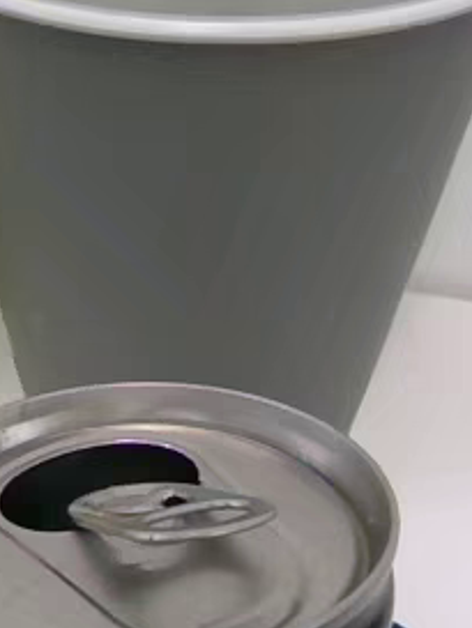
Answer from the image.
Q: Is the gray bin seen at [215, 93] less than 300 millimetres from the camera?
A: Yes
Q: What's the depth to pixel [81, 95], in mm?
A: 225 millimetres
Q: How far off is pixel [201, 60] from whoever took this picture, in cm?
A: 21.3 centimetres
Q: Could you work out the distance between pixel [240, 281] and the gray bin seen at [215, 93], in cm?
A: 7.3 centimetres
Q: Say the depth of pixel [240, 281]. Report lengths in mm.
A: 278 millimetres
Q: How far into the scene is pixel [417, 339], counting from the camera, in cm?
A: 47.3 centimetres
